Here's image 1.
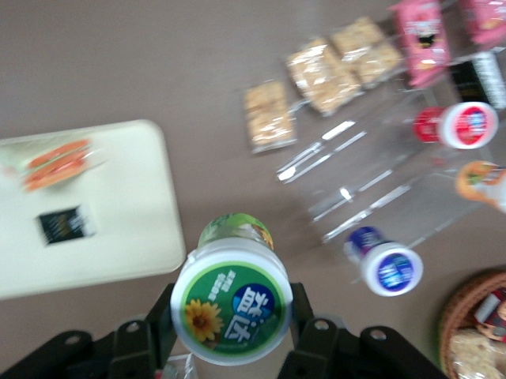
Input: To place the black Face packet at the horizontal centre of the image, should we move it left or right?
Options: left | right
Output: right
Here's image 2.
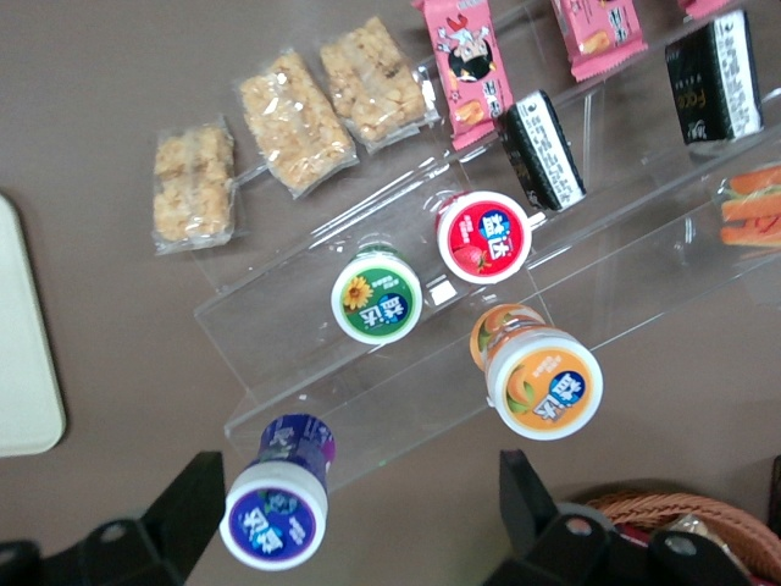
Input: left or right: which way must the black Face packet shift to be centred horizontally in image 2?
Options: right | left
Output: left
